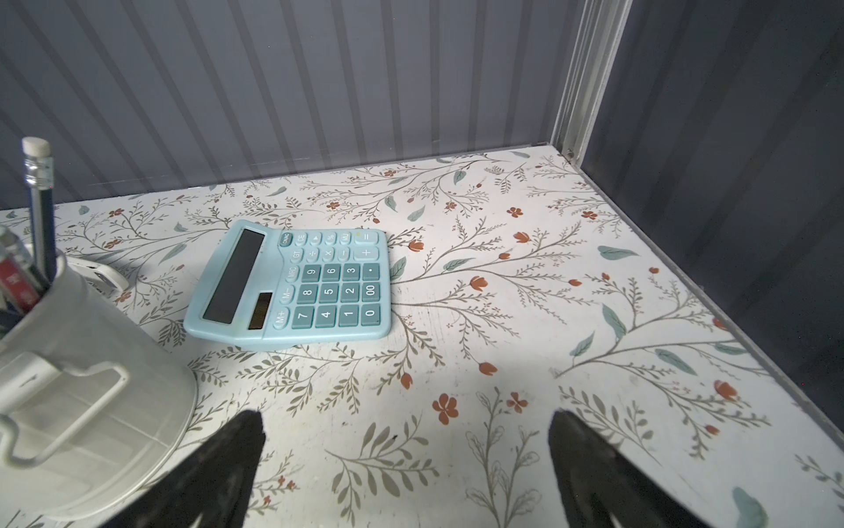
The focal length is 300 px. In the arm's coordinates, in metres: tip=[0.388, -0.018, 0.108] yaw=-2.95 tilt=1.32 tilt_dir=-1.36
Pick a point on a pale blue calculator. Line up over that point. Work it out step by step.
Pale blue calculator: at (292, 283)
Where the gripper would land: (415, 504)
Error right in the image ≈ -0.098 m
Error up in the image ≈ 0.136 m
Image right, in the arm's axes = (cos(yaw), sin(yaw)) = (cos(-2.95), sin(-2.95)) = (-0.982, -0.190)
Image up, in the arm's axes = (-sin(yaw), cos(yaw)) = (0.190, -0.982)
Move = error right × image right + error up × image up = -0.098 × (-0.982, -0.190) + 0.136 × (0.190, -0.982) = (0.122, -0.115) m
Target = tip + move = (0.388, -0.018) + (0.122, -0.115) = (0.510, -0.133) m
Distance to move = √(0.122² + (-0.115)²) = 0.168 m
Already lined up (within 0.02 m)? 0.168 ≥ 0.02, so no
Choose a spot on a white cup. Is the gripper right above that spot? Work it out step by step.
White cup: at (82, 388)
Where the gripper would land: (415, 504)
Error right in the image ≈ -0.145 m
Error up in the image ≈ 0.026 m
Image right, in the arm's axes = (cos(yaw), sin(yaw)) = (cos(-2.95), sin(-2.95)) = (-0.982, -0.190)
Image up, in the arm's axes = (-sin(yaw), cos(yaw)) = (0.190, -0.982)
Move = error right × image right + error up × image up = -0.145 × (-0.982, -0.190) + 0.026 × (0.190, -0.982) = (0.147, 0.002) m
Target = tip + move = (0.388, -0.018) + (0.147, 0.002) = (0.535, -0.016) m
Distance to move = √(0.147² + 0.002²) = 0.147 m
Lined up (within 0.02 m)? 0.147 ≥ 0.02, so no
